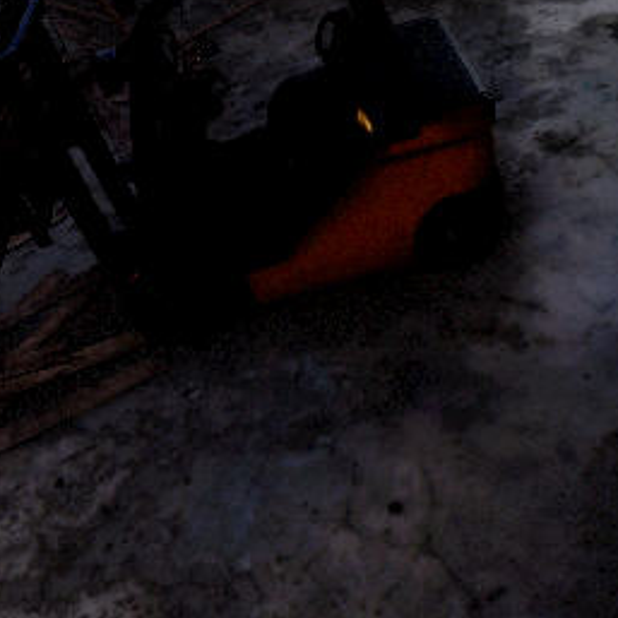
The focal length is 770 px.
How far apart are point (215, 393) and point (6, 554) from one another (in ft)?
4.87

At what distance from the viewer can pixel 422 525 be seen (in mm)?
3981

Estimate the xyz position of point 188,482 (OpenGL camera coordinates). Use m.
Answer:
(-0.69, -0.98, -4.56)

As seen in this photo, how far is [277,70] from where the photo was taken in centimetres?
779

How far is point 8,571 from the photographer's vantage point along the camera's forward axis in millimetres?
4479

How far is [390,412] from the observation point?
4505 mm

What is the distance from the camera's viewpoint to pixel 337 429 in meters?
4.52

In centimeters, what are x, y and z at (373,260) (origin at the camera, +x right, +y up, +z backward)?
(43, 33, -496)

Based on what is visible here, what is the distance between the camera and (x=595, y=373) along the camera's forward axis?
4.31 meters

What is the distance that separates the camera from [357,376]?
4.75 metres

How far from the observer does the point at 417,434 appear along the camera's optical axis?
4356 mm

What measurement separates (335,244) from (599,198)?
193 cm

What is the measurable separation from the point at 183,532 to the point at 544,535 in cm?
191

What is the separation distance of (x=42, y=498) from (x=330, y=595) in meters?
1.95

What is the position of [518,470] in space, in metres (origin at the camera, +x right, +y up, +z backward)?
(1.09, -0.82, -4.04)

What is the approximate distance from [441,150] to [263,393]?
72.7 inches

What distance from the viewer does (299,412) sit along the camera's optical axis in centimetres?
468
